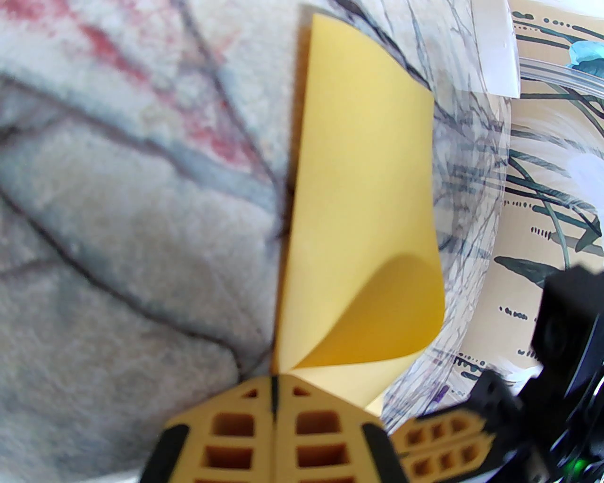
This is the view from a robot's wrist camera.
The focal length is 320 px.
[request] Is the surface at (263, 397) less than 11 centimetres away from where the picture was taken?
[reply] yes
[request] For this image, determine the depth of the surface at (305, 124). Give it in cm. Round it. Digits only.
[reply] 7
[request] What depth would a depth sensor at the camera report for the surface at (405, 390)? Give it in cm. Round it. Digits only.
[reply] 25
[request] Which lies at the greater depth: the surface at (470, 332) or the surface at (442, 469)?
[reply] surface at (470, 332)
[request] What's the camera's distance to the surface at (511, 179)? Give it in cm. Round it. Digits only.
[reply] 51
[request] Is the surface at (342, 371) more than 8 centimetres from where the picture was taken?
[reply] yes
